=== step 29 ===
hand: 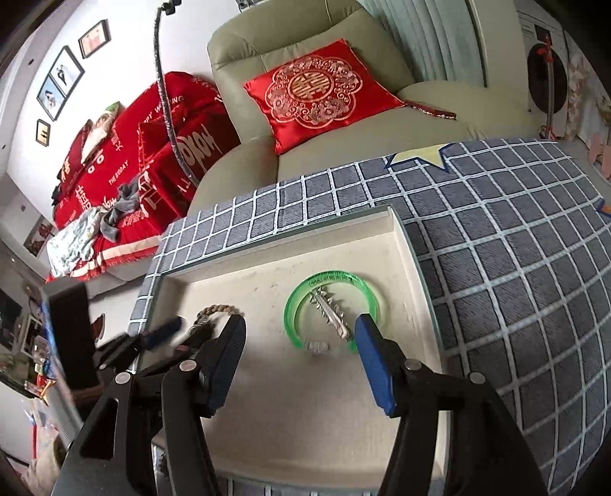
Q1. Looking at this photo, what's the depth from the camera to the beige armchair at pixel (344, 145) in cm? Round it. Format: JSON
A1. {"answer_cm": 51}

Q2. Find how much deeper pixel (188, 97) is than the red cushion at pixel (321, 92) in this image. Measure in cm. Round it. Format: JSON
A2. {"answer_cm": 40}

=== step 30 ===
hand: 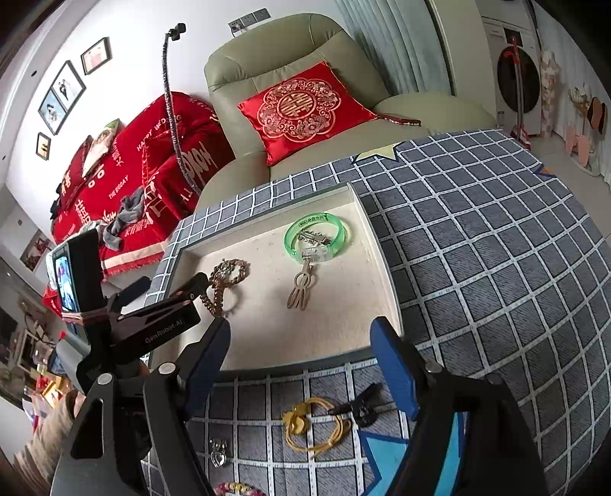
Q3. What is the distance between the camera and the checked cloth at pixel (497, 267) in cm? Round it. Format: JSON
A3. {"answer_cm": 17}

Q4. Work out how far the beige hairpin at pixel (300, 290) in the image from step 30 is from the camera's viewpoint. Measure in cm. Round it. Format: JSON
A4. {"answer_cm": 25}

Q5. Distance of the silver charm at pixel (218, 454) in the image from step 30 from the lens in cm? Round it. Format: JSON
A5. {"answer_cm": 17}

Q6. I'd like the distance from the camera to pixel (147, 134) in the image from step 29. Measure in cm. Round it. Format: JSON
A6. {"answer_cm": 70}

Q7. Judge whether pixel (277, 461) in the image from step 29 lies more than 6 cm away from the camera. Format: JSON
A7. {"answer": true}

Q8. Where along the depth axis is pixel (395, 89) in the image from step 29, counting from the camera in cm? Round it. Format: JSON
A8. {"answer_cm": 66}

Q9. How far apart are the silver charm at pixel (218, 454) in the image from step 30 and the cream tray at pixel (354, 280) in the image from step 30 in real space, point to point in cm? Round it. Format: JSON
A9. {"answer_cm": 23}

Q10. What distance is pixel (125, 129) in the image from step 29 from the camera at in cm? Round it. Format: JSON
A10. {"answer_cm": 103}

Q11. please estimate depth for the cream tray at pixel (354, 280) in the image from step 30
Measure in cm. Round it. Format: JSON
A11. {"answer_cm": 23}

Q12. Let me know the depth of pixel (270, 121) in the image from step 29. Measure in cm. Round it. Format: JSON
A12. {"answer_cm": 65}

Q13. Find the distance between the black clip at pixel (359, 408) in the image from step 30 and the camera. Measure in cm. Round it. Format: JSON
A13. {"answer_cm": 15}

